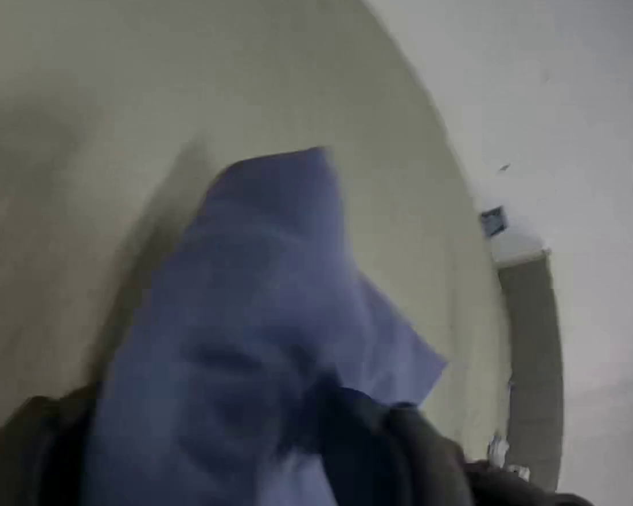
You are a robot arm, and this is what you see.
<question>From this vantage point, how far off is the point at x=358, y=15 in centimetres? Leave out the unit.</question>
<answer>58.3</answer>
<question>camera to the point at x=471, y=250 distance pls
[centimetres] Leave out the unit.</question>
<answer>86.4</answer>
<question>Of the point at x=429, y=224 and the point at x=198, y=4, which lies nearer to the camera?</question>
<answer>point at x=198, y=4</answer>
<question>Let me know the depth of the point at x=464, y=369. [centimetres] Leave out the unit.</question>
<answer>57.3</answer>
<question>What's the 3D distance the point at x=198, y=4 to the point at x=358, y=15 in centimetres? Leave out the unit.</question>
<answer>56.5</answer>
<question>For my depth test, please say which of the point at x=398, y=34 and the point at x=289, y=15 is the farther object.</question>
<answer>point at x=398, y=34</answer>
